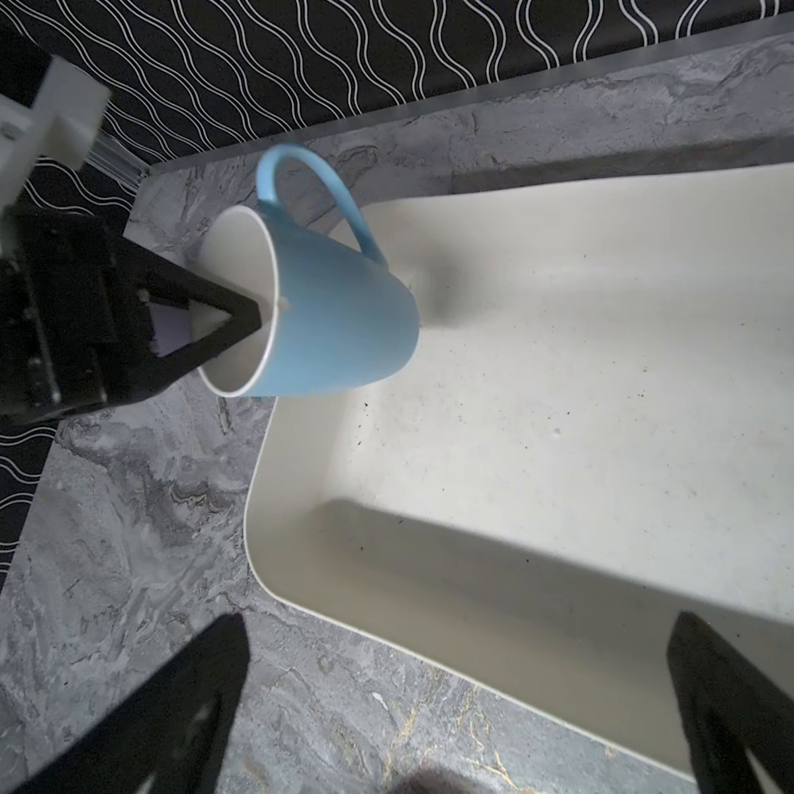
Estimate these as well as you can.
the light-blue mug forward offset from the jaw tips along the gripper's axis: 0.143 m.
jaw alignment to the light-blue mug: Left 0.057 m; up 0.009 m.
the cream plastic bin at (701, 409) distance from viewpoint: 0.267 m.
fingertip-to-cream plastic bin lateral offset: Right 0.149 m.
